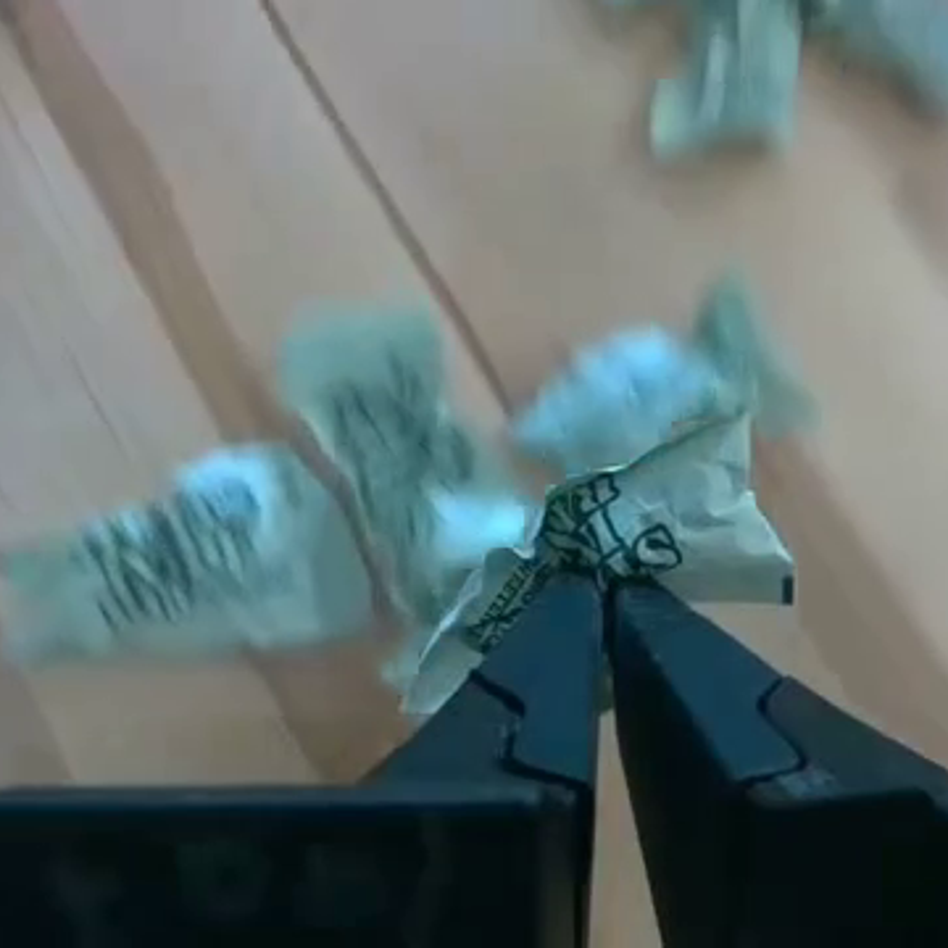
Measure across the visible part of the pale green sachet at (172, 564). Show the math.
Physical span ≈ 5.3 cm
Endpoints: (9, 596), (348, 530)
Span in pixels = sqrt((348 - 9)^2 + (596 - 530)^2) = 345 px
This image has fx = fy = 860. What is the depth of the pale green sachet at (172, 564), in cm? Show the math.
Depth = focal length * physical span / span in pixels = 860 * 5.3 / 345 = 13.2 cm
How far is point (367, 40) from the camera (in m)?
0.164
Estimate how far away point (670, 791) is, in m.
0.080
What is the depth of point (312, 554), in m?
0.137
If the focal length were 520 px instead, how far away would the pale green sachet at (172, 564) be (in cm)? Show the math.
Depth = focal length * physical span / span in pixels = 520 * 5.3 / 345 = 8.0 cm
